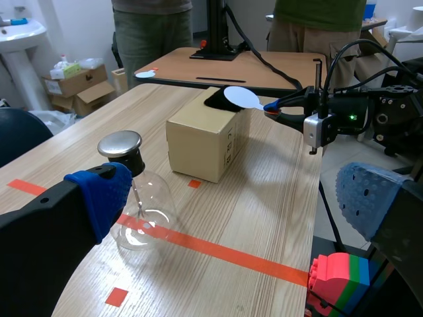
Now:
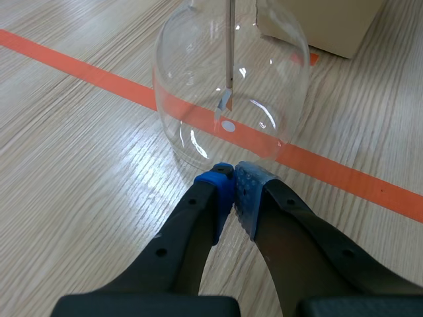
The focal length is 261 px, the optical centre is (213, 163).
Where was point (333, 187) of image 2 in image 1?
[195, 251]
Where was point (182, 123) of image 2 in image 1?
[122, 226]
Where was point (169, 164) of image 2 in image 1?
[113, 248]
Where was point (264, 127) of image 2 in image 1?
[165, 224]
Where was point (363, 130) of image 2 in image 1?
[216, 221]
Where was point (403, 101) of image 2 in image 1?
[240, 203]
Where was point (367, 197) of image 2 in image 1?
[211, 254]
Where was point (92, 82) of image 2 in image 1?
hidden
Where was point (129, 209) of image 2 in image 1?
[90, 273]
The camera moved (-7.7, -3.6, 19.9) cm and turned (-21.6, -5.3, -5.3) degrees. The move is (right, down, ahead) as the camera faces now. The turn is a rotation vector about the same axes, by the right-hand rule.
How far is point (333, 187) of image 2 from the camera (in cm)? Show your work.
Match in image 1: (195, 251)
Lens distortion: small
Without the rotation = (195, 251) rotated by (21.6, 5.3, 5.3) degrees = (217, 149)
Disparity in x = 217 − 333 = -116 px
Pixels from centre = 217 − 213 = 4 px
Depth = (focal length × move right − pixels from centre × move ahead) ÷ disparity = (261 × (-7.7) − 4 × 19.9) ÷ (-116) = (-2009.7 − 79.6) ÷ (-116) = -2089.3 ÷ (-116) = 18.0 cm
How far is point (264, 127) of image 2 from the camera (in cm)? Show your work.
Match in image 1: (165, 224)
Lens distortion: small
Without the rotation = (165, 224) rotated by (21.6, 5.3, 5.3) degrees = (190, 121)
Disparity in x = 190 − 264 = -74 px
Pixels from centre = 190 − 213 = -23 px
Depth = (focal length × move right − pixels from centre × move ahead) ÷ disparity = (261 × (-7.7) − (-23) × 19.9) ÷ (-74) = (-2009.7 − (-457.7)) ÷ (-74) = -1552 ÷ (-74) = 21.0 cm
